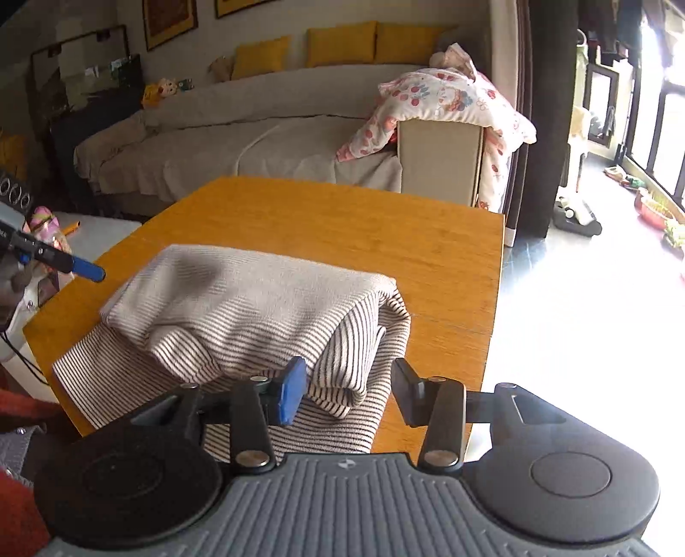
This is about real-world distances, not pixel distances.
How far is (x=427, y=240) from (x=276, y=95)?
1601 millimetres

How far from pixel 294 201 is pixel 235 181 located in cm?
19.8

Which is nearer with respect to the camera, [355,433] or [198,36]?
[355,433]

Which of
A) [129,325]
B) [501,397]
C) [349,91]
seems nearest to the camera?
[501,397]

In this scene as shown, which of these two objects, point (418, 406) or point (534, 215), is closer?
point (418, 406)

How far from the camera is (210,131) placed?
5.037 feet

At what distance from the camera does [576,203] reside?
1388 mm

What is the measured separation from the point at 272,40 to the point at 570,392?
7.404 ft

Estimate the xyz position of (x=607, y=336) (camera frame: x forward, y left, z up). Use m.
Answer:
(0.896, -0.975, -0.172)

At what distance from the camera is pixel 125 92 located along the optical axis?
188.5cm

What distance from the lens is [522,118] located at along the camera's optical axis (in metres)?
0.702

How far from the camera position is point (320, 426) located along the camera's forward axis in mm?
198

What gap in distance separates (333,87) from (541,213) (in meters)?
1.185

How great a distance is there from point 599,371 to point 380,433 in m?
1.014

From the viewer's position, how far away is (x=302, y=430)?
19.6 cm

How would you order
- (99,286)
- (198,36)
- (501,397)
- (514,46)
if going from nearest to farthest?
(501,397) → (99,286) → (514,46) → (198,36)

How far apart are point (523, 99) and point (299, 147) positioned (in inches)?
33.17

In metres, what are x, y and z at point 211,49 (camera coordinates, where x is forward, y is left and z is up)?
(1.619, 0.944, 1.680)

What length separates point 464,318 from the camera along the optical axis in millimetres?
295

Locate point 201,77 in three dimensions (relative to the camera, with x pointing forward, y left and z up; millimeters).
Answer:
(1773, 1052, 1544)

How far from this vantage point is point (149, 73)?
189.4cm

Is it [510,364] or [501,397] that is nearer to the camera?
[501,397]

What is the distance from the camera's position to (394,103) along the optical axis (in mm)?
736
